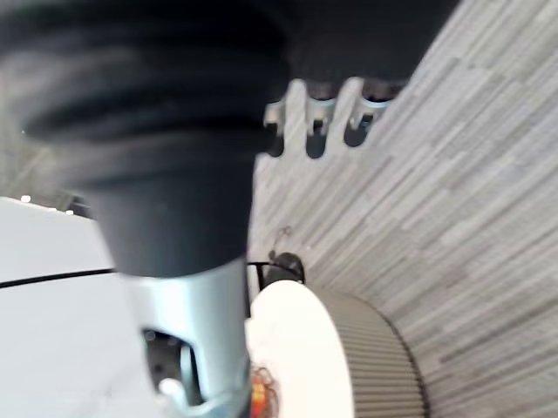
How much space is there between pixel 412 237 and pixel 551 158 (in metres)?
0.348

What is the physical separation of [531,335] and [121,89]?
2.442ft

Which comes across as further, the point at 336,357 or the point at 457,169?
the point at 457,169

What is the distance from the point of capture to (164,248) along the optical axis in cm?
10.7

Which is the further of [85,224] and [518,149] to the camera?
[85,224]

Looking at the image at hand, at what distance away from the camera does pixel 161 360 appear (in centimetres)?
18.0

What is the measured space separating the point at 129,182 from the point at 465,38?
116.1 centimetres

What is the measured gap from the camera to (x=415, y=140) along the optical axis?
2.927ft

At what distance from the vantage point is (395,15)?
111 millimetres

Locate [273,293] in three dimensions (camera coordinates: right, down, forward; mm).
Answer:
(5, 246, 856)

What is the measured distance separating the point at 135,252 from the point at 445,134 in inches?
37.31

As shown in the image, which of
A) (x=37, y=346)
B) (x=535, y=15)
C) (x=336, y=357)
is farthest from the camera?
(x=37, y=346)

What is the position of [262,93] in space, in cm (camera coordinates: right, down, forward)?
(-0.3, -4.6, 9.6)

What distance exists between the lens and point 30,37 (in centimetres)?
10.8

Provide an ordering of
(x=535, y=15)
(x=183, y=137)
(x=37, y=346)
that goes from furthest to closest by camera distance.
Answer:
(x=37, y=346), (x=535, y=15), (x=183, y=137)

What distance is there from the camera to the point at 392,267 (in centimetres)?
81.1

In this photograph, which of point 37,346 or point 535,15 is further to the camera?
point 37,346

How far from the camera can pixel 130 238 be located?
0.107 metres

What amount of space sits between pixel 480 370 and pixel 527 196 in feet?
1.296

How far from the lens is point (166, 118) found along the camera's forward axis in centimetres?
8.9

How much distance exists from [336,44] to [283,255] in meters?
1.282

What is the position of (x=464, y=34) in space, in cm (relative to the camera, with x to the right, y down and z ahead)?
(63.2, -60.5, 85.0)

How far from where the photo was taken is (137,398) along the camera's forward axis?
0.850 meters
